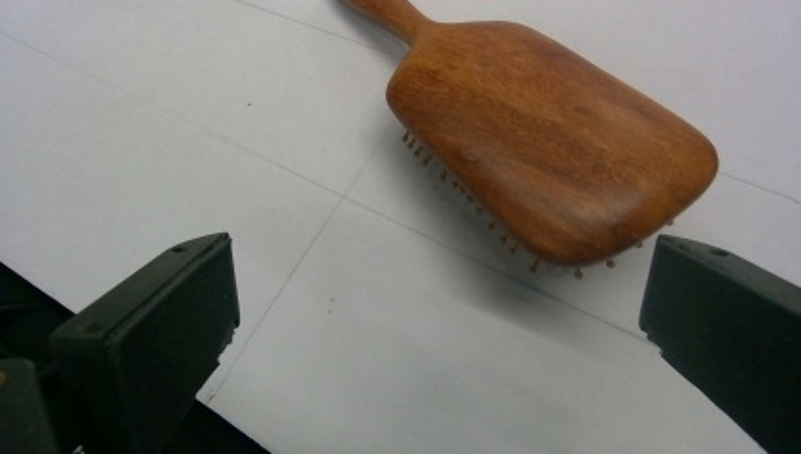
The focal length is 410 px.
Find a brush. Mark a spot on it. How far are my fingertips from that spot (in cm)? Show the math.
Where the fingertips would meet: at (432, 250), depth ≈ 11.2 cm
Brush: at (548, 142), depth ≈ 15.0 cm
Ahead = object depth − fingertip depth = 15.0 − 11.2 = 3.8 cm
Right of the fingertips ≈ 4.6 cm
Down from the fingertips ≈ -3.7 cm
Total distance = √(ahead² + right² + down²) = √(3.8² + 4.6² + (-3.7)²) = 7.0 cm
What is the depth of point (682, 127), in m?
0.149
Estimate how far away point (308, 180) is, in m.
0.211
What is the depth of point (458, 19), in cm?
25.0
